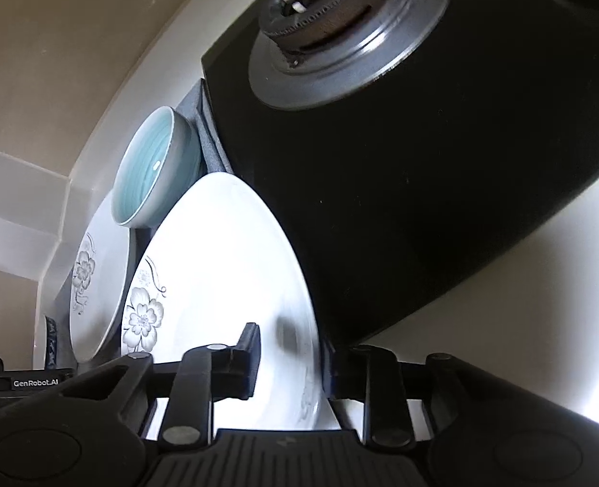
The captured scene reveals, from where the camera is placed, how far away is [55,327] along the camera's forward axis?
0.44 meters

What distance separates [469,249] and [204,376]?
4.98 inches

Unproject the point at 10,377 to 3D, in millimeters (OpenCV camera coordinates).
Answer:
(-210, 97, 185)

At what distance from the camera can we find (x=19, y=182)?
1.621 feet

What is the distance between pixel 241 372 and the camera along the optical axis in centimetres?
9.6

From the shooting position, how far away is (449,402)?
6.8 cm

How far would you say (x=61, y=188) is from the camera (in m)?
0.57

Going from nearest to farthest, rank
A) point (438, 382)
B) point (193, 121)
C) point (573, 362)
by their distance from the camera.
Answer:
1. point (438, 382)
2. point (573, 362)
3. point (193, 121)

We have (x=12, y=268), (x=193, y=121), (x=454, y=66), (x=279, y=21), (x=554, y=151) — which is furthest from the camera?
(x=12, y=268)

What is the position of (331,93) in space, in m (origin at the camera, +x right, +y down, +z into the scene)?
(0.022, -0.103, 0.233)

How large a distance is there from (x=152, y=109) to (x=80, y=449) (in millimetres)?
544

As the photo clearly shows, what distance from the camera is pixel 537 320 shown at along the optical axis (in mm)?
124

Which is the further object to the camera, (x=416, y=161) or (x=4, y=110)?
(x=4, y=110)

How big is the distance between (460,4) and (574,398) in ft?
0.76

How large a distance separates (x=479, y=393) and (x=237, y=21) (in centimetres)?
46.2

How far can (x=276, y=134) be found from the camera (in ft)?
0.86

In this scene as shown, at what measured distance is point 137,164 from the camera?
13.93 inches

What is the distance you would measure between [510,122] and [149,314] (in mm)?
258

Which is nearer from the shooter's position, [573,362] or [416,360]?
[573,362]

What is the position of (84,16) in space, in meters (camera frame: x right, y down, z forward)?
(-0.307, -0.331, 0.375)

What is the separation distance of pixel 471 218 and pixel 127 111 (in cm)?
55.9

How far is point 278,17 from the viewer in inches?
9.72

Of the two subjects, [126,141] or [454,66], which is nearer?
[454,66]
